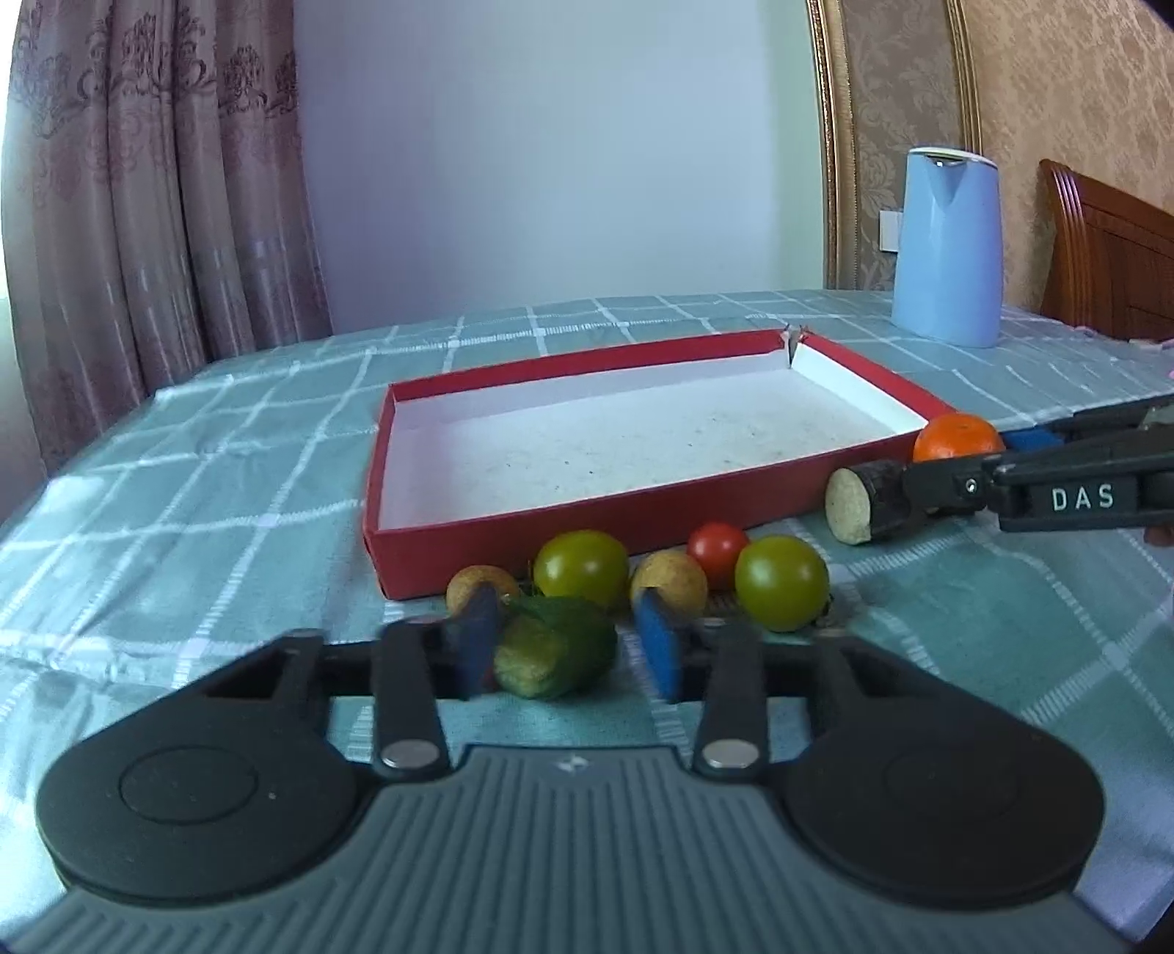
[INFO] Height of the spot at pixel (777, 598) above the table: 0.019 metres.
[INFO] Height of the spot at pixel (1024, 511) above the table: 0.063 metres.
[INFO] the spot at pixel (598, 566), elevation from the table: 0.022 metres.
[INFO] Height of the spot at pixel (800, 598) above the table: 0.019 metres.
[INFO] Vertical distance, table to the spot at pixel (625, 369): 0.018 metres.
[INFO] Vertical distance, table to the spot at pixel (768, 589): 0.021 metres.
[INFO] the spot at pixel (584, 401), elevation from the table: 0.000 metres.
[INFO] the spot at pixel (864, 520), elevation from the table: 0.015 metres.
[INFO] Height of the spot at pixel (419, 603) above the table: 0.000 metres.
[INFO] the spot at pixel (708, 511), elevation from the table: 0.016 metres.
